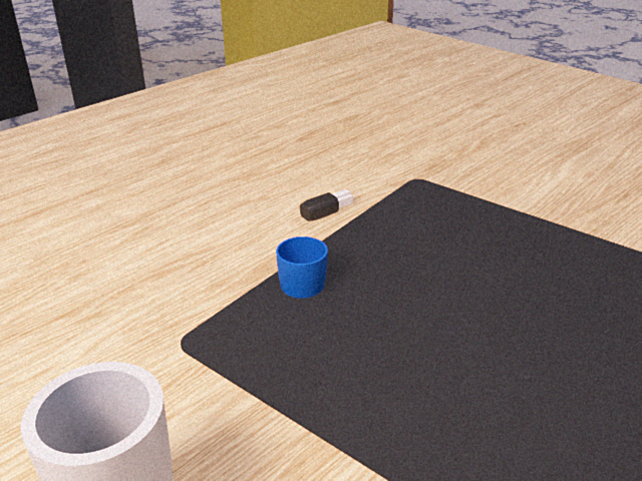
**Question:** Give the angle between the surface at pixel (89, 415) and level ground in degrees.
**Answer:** About 88 deg.

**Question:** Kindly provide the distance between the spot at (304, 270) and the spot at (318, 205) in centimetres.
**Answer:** About 10.2 cm.

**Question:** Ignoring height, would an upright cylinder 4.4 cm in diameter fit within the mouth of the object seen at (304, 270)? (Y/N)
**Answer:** N.

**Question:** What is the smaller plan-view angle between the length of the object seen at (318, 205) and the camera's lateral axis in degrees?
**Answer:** About 36 deg.

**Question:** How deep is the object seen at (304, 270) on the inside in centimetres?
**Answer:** About 2.1 cm.

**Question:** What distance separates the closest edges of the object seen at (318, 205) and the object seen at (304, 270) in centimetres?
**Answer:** About 6.4 cm.

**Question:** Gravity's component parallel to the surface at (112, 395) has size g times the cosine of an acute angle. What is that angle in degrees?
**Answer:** About 2 deg.

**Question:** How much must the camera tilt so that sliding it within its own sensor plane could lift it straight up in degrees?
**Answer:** About 33 deg.

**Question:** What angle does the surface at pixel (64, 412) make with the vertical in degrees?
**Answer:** About 2 deg.

